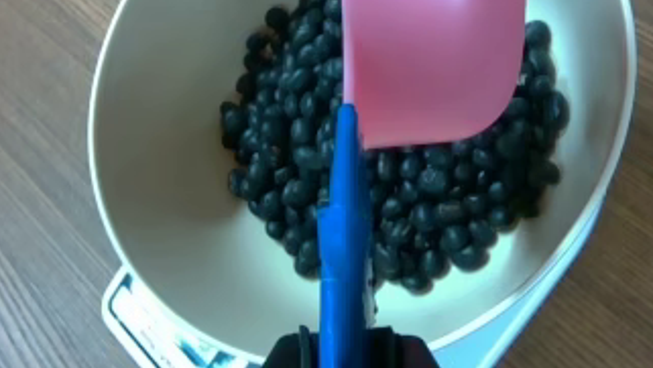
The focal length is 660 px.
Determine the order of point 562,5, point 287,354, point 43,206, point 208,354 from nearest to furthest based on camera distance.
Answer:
point 287,354 → point 562,5 → point 208,354 → point 43,206

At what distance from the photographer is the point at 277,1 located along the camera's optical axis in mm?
261

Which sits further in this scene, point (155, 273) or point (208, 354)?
point (208, 354)

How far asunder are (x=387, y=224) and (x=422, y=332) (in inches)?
2.17

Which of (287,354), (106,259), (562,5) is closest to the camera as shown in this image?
(287,354)

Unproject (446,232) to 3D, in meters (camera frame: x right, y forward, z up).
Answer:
(0.041, 0.222, -0.016)

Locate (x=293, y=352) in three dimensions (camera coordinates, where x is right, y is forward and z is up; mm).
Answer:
(-4, 86, -21)

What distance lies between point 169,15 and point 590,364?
198mm

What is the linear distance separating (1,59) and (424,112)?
1.137ft

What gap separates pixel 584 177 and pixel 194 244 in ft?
0.419

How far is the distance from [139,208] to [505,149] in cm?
12.2

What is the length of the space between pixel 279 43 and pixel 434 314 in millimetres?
123

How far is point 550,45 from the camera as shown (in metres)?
0.219

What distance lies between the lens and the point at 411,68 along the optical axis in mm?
127

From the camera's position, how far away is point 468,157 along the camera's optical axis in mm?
219

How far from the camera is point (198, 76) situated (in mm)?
253

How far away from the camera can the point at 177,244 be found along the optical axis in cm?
22.2

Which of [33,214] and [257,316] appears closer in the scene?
[257,316]

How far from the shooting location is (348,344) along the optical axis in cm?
8.0

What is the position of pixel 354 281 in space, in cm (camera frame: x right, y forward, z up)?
(0.4, 8.5, -1.2)

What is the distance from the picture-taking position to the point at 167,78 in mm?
243

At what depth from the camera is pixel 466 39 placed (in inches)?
4.91

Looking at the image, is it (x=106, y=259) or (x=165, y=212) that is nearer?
(x=165, y=212)
